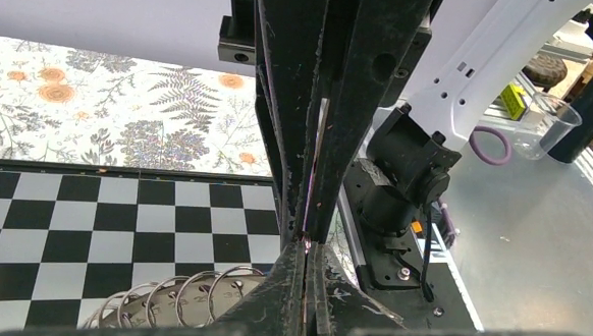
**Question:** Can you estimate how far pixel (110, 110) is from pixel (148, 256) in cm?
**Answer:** 24.5

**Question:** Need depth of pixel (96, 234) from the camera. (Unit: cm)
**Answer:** 40.3

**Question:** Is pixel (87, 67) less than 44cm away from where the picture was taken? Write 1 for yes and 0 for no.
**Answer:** 0

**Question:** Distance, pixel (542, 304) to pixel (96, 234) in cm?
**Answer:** 50.2

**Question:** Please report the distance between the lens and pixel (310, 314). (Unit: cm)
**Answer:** 8.5

